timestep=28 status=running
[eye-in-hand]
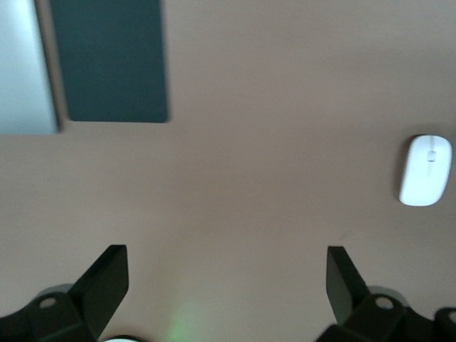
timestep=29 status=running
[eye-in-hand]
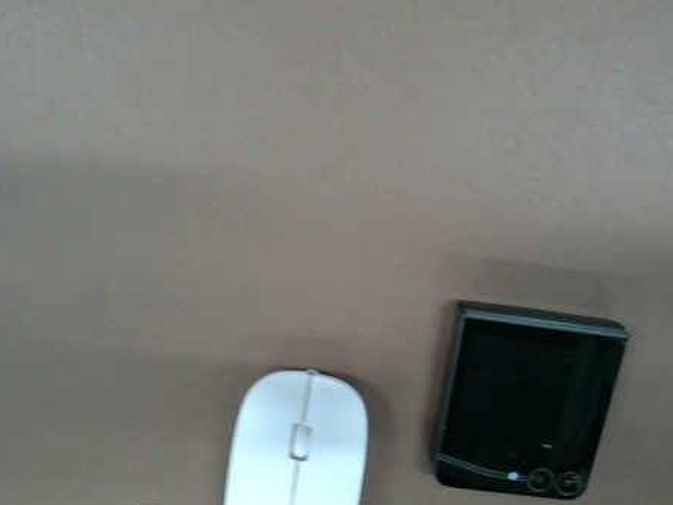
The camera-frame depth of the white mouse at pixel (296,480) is 9.7 inches.
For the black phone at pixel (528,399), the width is 2.8 inches.
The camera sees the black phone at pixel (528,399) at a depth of 9.9 inches.
